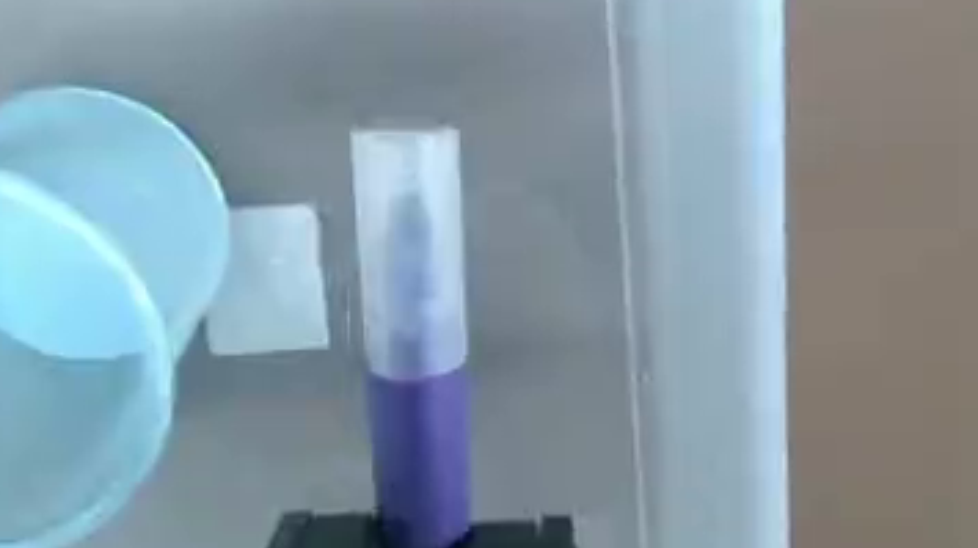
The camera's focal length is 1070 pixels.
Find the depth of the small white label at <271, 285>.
roughly 0.313 m
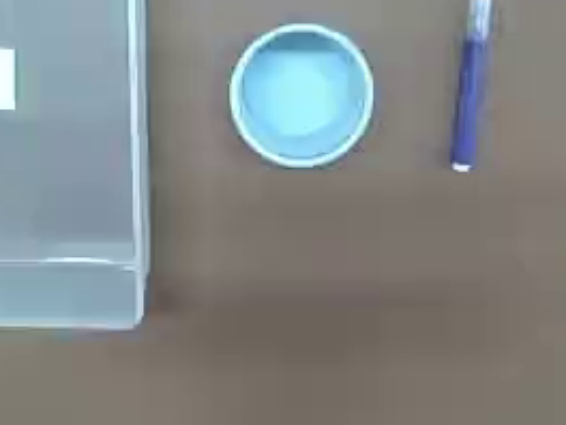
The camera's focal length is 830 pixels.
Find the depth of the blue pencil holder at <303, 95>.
roughly 0.614 m
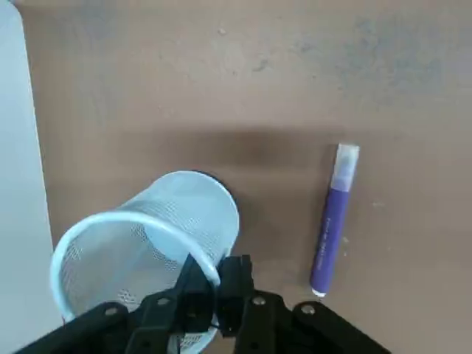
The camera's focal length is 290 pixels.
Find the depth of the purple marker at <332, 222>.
roughly 0.230 m
